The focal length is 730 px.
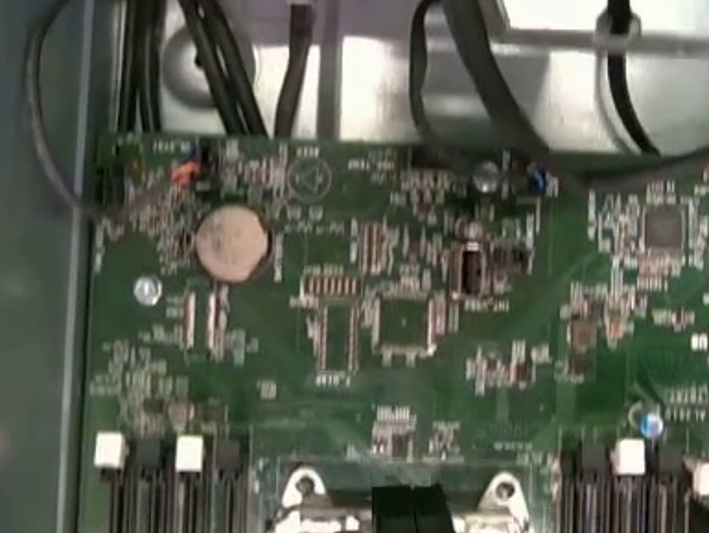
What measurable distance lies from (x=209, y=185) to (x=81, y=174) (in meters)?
0.034

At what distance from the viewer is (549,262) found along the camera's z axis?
20.8 centimetres

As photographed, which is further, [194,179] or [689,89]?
[689,89]

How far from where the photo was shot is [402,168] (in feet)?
0.679

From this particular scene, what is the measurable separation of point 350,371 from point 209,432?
4.3cm

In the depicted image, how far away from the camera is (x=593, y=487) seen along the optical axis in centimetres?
20.5

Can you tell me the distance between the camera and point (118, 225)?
0.207 m

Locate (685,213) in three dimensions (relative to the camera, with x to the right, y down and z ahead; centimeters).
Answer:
(9.6, -1.5, 20.8)

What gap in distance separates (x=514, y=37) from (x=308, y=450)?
12.9 cm

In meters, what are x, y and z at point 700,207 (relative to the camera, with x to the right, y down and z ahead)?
(0.100, -0.017, 0.208)

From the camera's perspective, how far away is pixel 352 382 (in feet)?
0.684

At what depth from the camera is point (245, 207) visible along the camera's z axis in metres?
0.204

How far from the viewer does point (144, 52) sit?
0.721 ft

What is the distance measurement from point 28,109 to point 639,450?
17.3cm

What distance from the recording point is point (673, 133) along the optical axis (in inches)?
8.64

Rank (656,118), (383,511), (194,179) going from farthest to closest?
(656,118) → (194,179) → (383,511)

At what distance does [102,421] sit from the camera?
0.681 feet

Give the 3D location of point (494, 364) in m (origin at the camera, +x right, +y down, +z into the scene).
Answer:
(0.040, 0.027, 0.209)

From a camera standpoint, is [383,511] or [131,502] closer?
[383,511]

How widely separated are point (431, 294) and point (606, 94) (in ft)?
0.271

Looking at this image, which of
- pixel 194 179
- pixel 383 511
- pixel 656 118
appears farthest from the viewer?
pixel 656 118

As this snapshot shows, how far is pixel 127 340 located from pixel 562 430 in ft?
0.410

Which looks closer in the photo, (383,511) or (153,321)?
(383,511)
